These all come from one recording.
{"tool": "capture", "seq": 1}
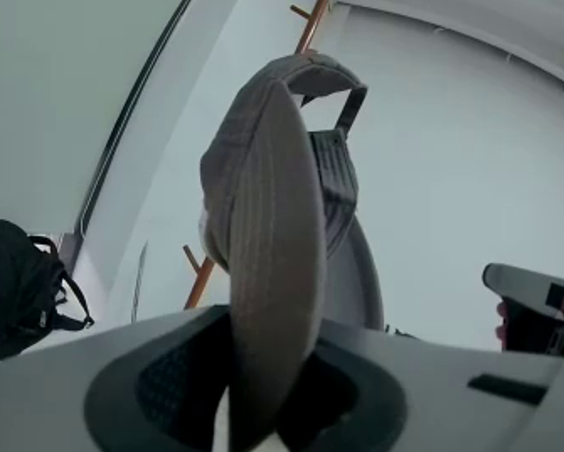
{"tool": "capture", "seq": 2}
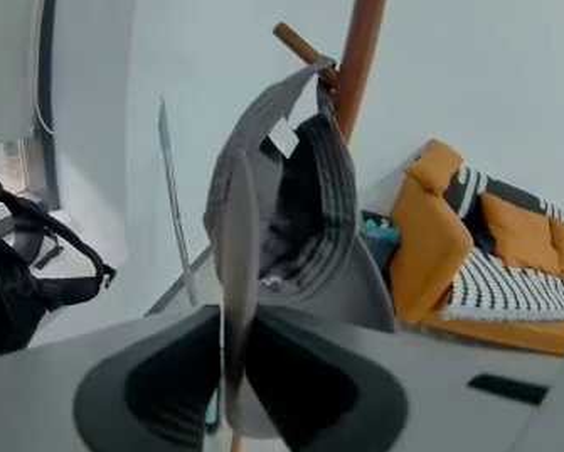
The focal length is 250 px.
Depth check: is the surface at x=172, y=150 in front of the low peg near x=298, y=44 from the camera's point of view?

No

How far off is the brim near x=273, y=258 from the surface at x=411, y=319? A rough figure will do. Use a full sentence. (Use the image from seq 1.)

As the crow flies, the surface at x=411, y=319 to the brim near x=273, y=258 is 1659 mm.

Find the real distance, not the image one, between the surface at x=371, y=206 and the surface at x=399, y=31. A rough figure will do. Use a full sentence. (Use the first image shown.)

Taking depth into account, the surface at x=371, y=206 and the surface at x=399, y=31 are 1197 mm apart.

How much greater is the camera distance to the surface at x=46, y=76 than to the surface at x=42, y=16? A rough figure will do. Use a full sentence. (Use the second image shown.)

From the viewpoint, the surface at x=46, y=76 is farther than the surface at x=42, y=16 by approximately 71 mm.

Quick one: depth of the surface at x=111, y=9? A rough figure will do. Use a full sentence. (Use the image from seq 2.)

The camera sees the surface at x=111, y=9 at a depth of 240 mm.

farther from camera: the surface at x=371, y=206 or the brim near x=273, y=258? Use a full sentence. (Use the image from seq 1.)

As for the surface at x=371, y=206 and the brim near x=273, y=258, the farther away is the surface at x=371, y=206.

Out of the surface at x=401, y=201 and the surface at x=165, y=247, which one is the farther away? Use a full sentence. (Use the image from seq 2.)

Looking at the surface at x=401, y=201 and the surface at x=165, y=247, the one further back is the surface at x=401, y=201.

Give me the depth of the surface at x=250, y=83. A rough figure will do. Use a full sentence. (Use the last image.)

The distance from the camera to the surface at x=250, y=83 is 766 mm.

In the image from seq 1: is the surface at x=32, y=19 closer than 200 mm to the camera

No

